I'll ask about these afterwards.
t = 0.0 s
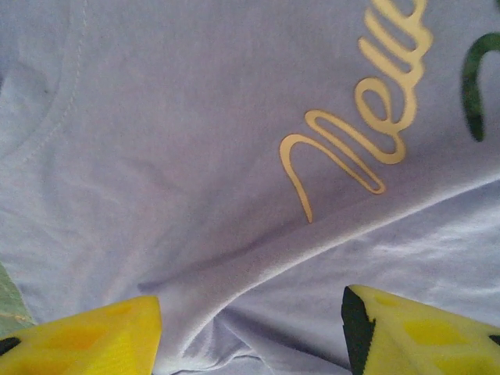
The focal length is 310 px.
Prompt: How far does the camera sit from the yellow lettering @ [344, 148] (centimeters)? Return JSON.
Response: {"answer_cm": 10.9}

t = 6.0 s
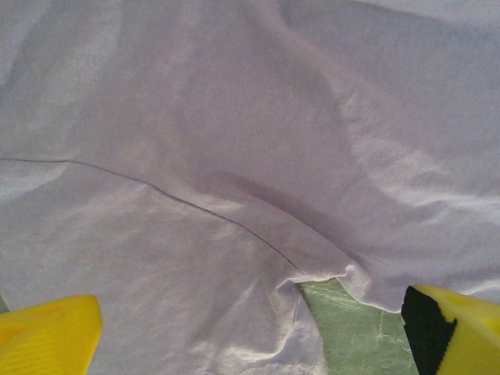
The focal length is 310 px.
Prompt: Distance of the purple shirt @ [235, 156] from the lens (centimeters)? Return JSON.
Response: {"answer_cm": 16.4}

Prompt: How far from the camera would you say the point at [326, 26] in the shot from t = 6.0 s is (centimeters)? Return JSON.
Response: {"answer_cm": 14.8}

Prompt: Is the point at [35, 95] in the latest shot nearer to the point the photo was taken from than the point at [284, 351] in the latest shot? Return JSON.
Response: {"answer": true}

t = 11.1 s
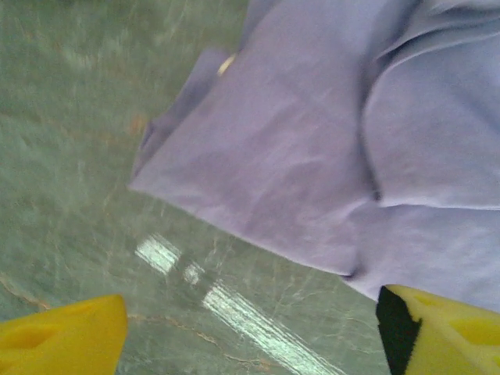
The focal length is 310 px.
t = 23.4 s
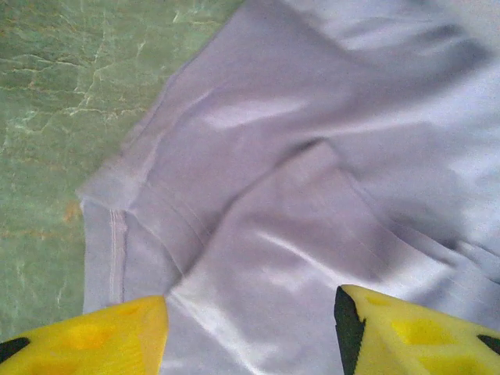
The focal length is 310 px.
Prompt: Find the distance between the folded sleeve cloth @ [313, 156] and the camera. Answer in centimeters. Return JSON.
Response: {"answer_cm": 16.4}

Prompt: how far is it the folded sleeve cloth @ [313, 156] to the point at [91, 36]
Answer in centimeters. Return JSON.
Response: {"answer_cm": 12.7}

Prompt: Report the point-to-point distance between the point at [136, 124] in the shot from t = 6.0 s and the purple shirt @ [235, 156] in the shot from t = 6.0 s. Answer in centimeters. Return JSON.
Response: {"answer_cm": 5.4}

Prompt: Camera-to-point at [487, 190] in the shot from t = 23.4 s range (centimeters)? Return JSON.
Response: {"answer_cm": 16.9}

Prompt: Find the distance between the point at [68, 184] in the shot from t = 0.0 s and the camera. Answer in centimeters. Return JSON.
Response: {"answer_cm": 14.6}

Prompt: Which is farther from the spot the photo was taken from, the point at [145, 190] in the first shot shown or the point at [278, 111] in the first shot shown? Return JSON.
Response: {"answer": "point at [145, 190] in the first shot shown"}

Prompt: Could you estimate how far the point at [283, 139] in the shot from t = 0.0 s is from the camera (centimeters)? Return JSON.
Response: {"answer_cm": 11.3}

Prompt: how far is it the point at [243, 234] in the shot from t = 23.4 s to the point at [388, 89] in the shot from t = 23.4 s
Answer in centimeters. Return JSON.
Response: {"answer_cm": 10.9}

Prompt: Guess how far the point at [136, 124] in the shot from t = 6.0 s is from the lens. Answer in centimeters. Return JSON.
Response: {"answer_cm": 15.8}

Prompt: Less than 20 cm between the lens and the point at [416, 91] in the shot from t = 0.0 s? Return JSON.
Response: {"answer": true}

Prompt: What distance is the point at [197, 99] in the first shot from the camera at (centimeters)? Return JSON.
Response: {"answer_cm": 11.4}

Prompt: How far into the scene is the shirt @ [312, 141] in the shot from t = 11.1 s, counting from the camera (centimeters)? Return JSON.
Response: {"answer_cm": 18.3}

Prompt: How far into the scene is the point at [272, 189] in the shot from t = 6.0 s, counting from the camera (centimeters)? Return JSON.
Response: {"answer_cm": 17.0}

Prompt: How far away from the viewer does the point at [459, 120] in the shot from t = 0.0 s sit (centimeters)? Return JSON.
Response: {"answer_cm": 9.7}

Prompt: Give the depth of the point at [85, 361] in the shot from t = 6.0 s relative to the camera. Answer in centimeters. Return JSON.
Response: {"answer_cm": 8.7}

